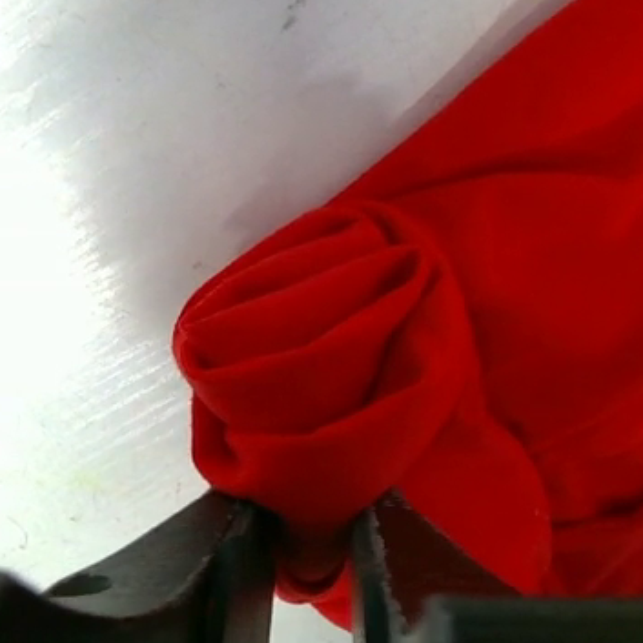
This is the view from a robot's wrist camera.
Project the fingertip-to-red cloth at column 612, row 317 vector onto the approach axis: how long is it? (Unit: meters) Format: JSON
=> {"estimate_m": 0.029}
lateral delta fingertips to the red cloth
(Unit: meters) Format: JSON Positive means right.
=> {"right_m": 0.065}
